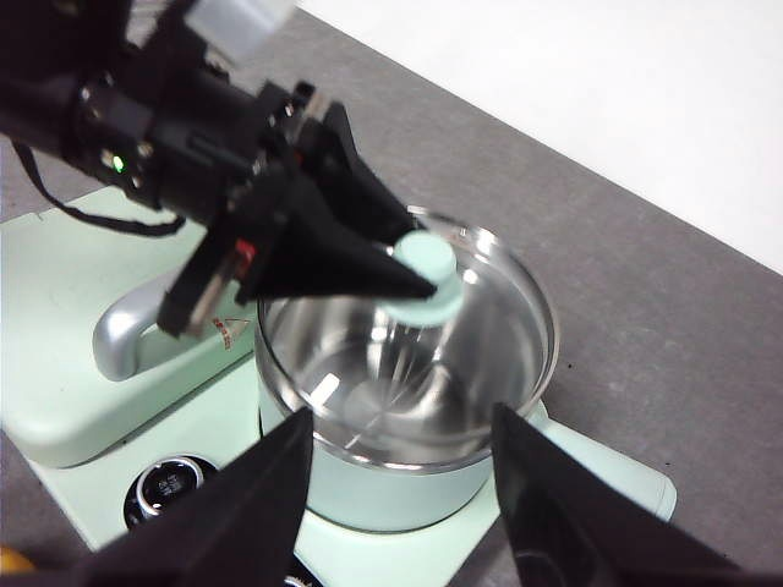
Right now, the lid at (x=400, y=379) is 234 mm from the gripper tips.
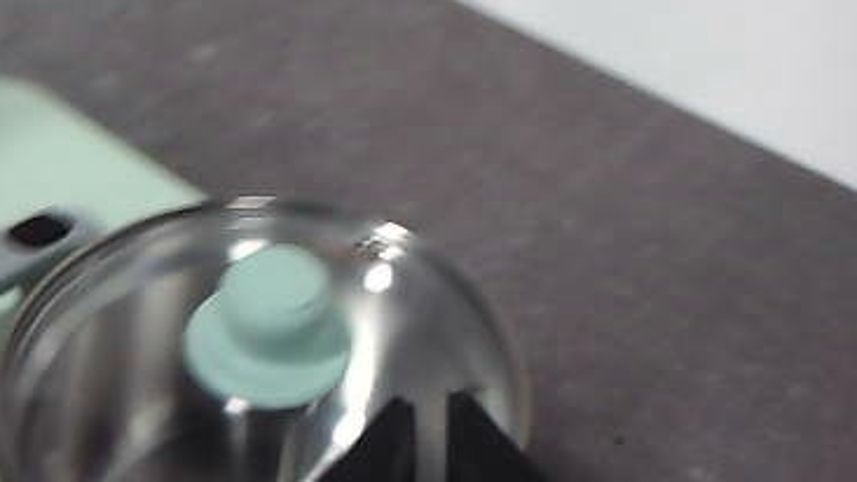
Right now, the lid at (x=197, y=363) is 195 mm from the gripper tips.
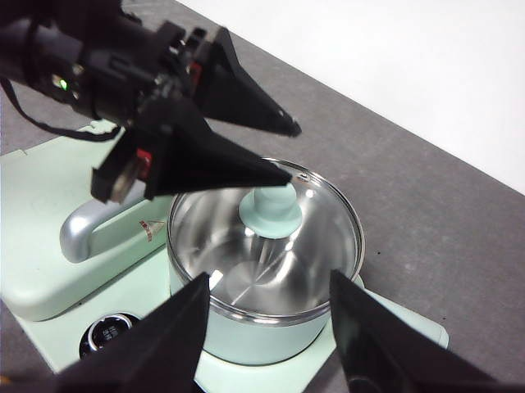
Right now, the lid at (x=268, y=245) is 228 mm from the gripper tips.
